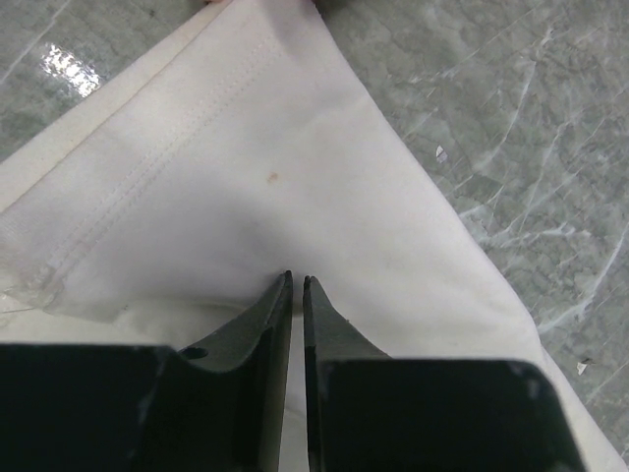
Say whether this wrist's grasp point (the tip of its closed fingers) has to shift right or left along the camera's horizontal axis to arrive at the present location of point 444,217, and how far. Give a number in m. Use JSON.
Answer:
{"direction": "right", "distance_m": 0.066}

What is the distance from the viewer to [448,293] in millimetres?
179

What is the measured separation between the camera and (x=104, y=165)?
0.397 ft

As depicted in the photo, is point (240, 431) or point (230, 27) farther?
point (230, 27)

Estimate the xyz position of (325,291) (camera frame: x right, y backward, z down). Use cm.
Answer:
(0.5, -15.8, 2.2)

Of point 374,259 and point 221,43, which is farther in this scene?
point 374,259

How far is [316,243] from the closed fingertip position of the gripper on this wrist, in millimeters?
18

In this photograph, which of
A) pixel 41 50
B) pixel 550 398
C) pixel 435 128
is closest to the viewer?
pixel 550 398

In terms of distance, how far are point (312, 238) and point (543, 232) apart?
14.1 cm

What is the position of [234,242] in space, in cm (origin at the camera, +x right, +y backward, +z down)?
(-2.9, -14.1, 0.1)

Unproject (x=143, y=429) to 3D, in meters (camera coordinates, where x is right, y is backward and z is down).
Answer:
(-0.016, -0.037, 0.018)

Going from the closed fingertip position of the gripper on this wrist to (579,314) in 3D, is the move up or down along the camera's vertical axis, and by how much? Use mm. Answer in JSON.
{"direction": "down", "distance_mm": 29}

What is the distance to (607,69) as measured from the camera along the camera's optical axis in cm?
21.4

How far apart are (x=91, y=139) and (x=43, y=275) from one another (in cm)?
4.5

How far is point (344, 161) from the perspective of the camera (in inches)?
6.10

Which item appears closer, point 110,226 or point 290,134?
point 110,226

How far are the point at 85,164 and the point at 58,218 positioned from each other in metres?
0.02

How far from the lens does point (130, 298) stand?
0.13 meters

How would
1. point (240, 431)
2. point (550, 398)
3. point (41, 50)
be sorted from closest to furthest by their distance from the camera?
point (550, 398) < point (240, 431) < point (41, 50)

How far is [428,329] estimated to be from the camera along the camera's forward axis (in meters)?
0.18

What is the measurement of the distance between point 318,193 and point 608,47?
7.65 inches

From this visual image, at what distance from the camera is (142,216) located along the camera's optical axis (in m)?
0.13

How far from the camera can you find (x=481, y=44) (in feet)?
0.58

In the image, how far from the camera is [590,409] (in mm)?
251

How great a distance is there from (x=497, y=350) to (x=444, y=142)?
0.11m

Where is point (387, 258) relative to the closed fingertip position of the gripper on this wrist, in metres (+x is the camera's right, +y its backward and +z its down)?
(0.038, -0.017, -0.009)

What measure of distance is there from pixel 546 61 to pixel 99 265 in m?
0.23
